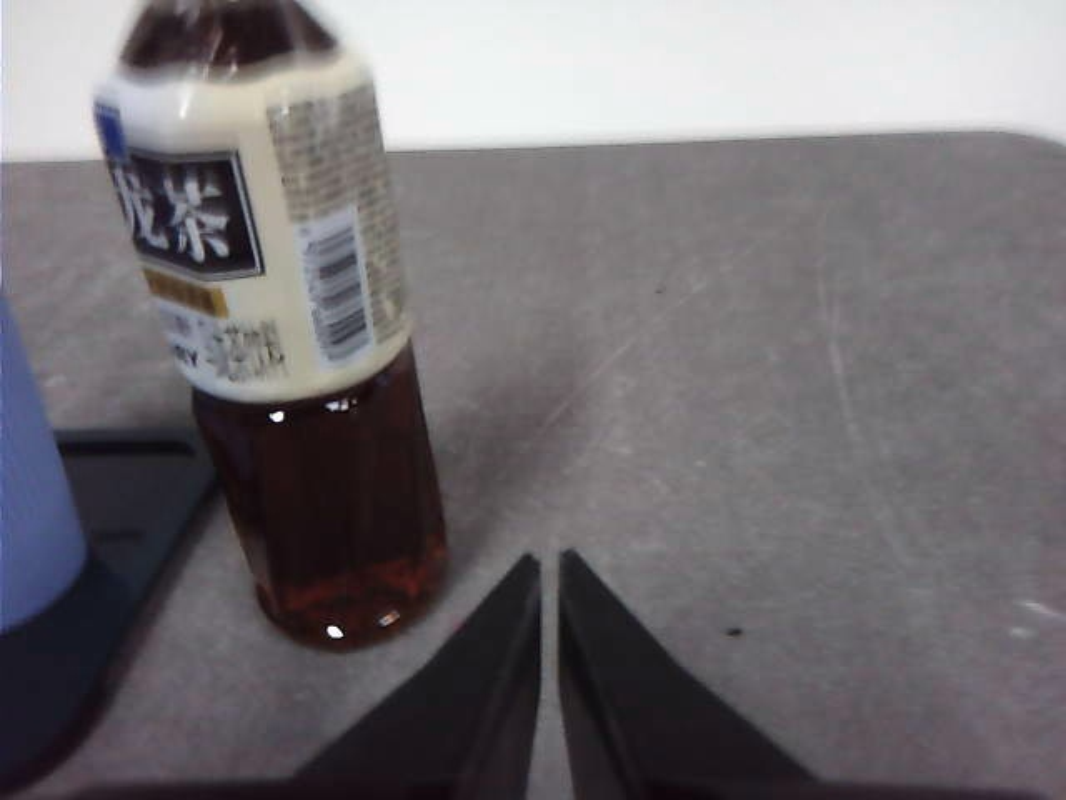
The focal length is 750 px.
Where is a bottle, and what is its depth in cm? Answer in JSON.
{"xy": [239, 125], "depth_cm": 15.3}
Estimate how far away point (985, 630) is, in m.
0.246
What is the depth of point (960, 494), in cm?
29.8
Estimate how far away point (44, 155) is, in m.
0.674
